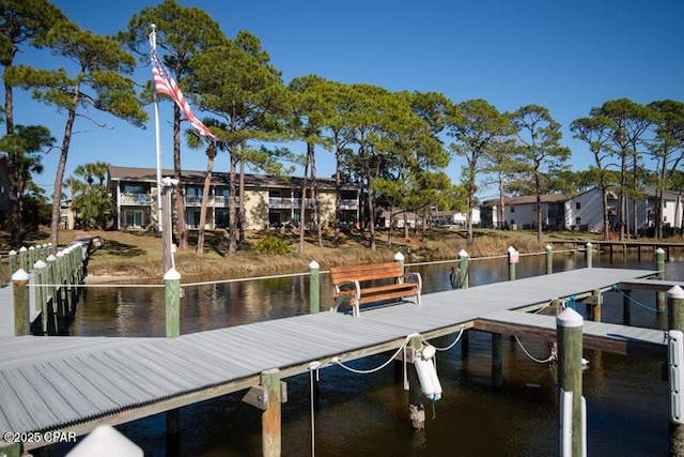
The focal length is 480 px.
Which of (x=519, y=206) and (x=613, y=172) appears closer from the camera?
(x=613, y=172)

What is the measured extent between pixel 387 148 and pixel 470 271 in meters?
11.0

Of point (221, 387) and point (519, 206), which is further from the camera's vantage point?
point (519, 206)

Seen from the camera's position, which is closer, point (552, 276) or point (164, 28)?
point (552, 276)

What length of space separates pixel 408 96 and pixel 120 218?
28.3m

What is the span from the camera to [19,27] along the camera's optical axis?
91.5 feet

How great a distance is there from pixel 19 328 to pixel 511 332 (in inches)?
335

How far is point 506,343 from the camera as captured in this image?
13.3 m

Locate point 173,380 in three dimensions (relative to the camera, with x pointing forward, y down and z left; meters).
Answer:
(5.81, 1.83, 2.03)

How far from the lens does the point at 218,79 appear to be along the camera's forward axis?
101 ft

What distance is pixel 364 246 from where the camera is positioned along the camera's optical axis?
41312 millimetres

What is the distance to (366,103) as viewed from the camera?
36312 mm

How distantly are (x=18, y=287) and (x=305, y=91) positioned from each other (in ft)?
103

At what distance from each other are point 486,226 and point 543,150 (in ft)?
95.8

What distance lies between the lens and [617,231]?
189 ft

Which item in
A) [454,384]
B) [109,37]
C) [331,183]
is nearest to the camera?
[454,384]

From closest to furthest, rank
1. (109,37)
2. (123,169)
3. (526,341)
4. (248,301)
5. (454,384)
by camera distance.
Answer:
1. (454,384)
2. (526,341)
3. (248,301)
4. (109,37)
5. (123,169)

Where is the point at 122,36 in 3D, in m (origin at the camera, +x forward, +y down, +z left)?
(30.16, -11.98, 13.76)

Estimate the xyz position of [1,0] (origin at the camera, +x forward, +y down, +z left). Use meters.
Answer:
(26.59, -12.58, 18.81)

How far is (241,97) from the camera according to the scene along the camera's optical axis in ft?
99.0

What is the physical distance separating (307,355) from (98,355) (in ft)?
9.79

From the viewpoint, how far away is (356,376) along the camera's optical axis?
1091 centimetres

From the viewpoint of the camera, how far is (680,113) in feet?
162
